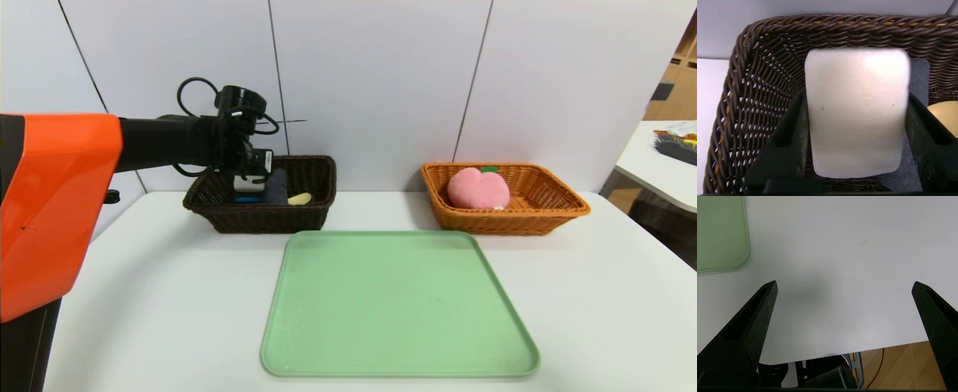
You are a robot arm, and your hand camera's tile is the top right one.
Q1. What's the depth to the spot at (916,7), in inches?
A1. 5 inches

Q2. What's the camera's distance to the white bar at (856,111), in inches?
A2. 4 inches

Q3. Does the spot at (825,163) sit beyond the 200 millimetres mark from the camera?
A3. no

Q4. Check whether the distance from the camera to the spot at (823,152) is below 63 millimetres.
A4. no

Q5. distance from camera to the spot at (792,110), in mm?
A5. 105 millimetres

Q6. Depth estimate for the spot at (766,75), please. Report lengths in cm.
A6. 19 centimetres

